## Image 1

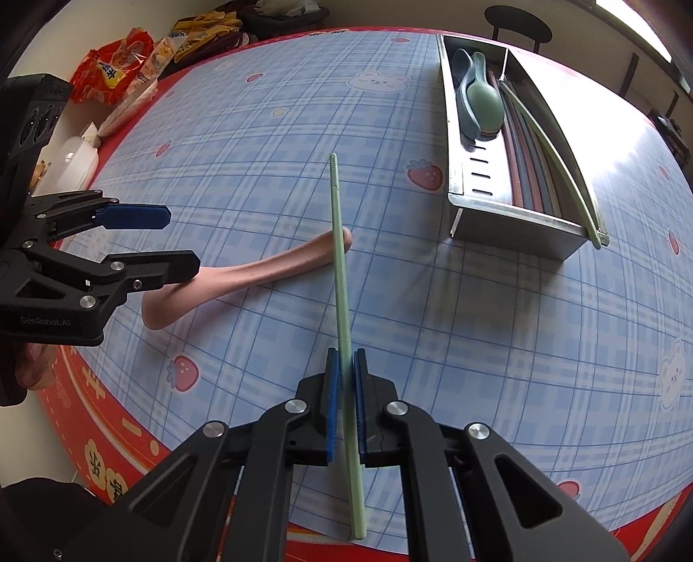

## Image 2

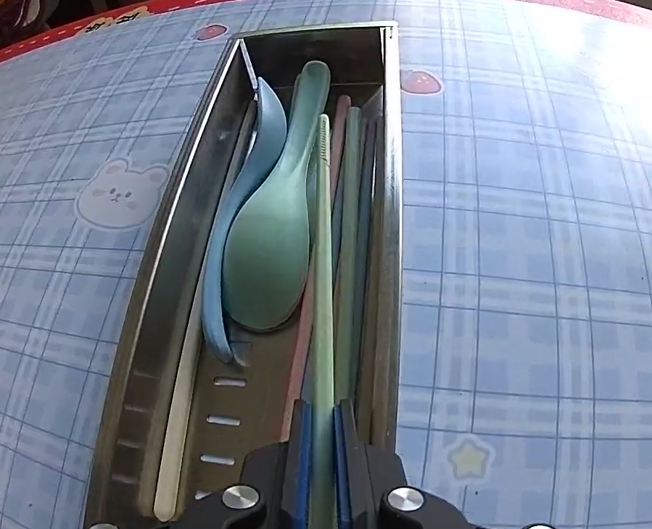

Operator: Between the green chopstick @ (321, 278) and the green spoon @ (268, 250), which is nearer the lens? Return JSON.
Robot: {"answer": "green chopstick"}
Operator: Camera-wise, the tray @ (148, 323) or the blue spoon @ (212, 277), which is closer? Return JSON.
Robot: {"answer": "tray"}
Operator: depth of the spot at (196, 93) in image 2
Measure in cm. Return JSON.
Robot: {"answer_cm": 28.2}
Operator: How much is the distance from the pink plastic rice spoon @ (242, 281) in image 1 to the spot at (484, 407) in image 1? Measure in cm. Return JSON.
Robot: {"answer_cm": 15.0}
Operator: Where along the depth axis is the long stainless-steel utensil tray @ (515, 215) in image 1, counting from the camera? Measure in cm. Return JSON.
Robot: {"answer_cm": 10.2}
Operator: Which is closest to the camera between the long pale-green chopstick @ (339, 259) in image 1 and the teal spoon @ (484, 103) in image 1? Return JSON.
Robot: {"answer": "long pale-green chopstick"}
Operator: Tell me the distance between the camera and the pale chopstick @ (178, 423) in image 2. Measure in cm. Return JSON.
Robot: {"answer_cm": 16.7}
